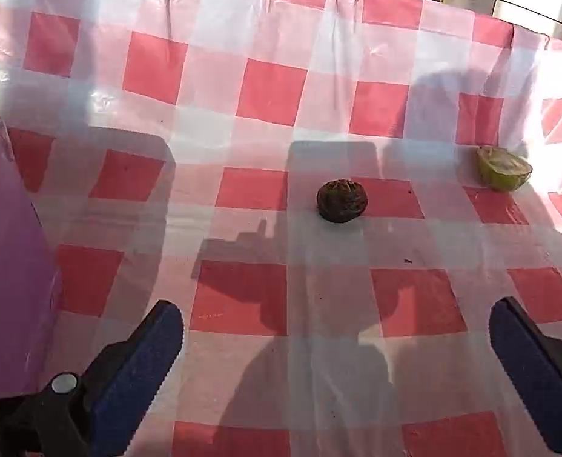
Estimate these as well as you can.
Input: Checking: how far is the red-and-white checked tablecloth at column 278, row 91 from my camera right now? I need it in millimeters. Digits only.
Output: 324
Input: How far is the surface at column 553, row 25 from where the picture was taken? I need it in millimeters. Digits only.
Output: 433
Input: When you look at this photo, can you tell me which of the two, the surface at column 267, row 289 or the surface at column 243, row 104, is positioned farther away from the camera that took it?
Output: surface at column 243, row 104
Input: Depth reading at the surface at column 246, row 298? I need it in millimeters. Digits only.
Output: 229
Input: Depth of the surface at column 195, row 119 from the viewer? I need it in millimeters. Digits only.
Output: 328
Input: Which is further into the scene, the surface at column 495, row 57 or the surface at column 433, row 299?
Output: surface at column 495, row 57
